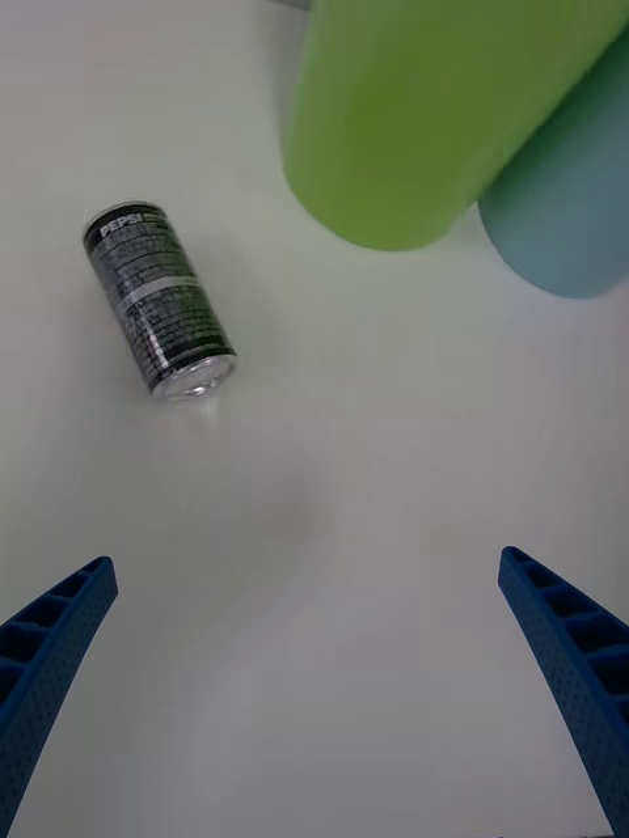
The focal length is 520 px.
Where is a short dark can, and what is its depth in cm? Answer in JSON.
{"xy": [163, 309], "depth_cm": 26.8}
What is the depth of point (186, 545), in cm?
27.2
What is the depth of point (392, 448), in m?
0.33
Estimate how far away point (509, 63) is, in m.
0.24
